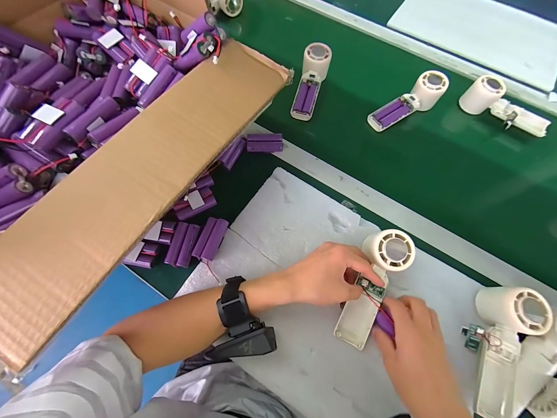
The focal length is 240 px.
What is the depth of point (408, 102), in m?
0.465
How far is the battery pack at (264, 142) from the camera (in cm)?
44.5
